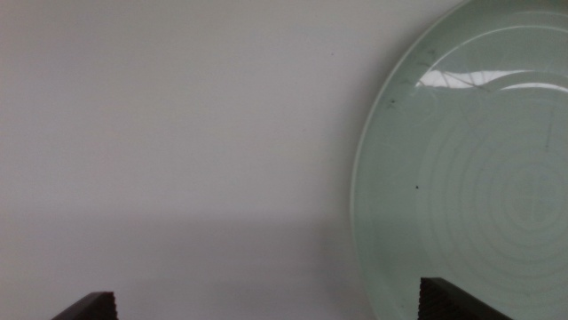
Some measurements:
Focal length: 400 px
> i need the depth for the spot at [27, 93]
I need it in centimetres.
16.4 centimetres
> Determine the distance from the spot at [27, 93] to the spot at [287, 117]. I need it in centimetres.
10.6 centimetres
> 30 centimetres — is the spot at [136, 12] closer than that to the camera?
Yes
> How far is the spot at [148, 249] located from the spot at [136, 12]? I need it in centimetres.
9.8 centimetres
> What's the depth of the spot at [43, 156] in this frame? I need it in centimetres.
16.8 centimetres
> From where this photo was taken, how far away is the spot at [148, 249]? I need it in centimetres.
17.3 centimetres
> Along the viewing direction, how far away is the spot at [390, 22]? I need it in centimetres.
16.8 centimetres
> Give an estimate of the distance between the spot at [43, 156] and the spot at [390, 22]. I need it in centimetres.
15.5 centimetres
